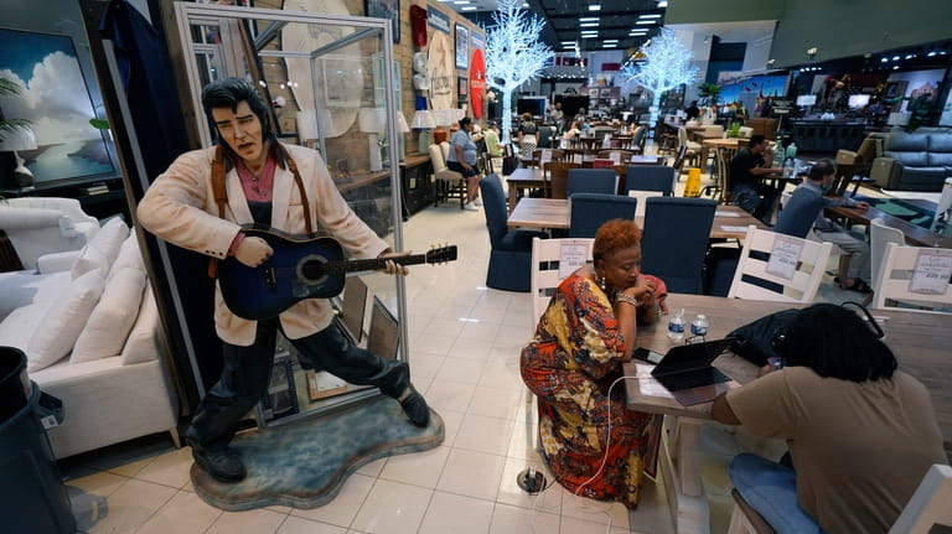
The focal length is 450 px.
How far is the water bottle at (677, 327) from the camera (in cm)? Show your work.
Edges: (676, 311), (678, 341)
True size ≈ 12.4 cm
Apparent size = √((678 - 676)² + (341 - 311)²) = 30 px
Distance from the camera = focal length · true size / apparent size = 450 · 12.4 / 30 = 186.0 cm
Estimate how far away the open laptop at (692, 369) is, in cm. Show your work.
Edges: (651, 374), (733, 340)
True size ≈ 31.8 cm
Apparent size = √((733 - 651)² + (374 - 340)²) = 89 px
Distance from the camera = focal length · true size / apparent size = 450 · 31.8 / 89 = 160.8 cm
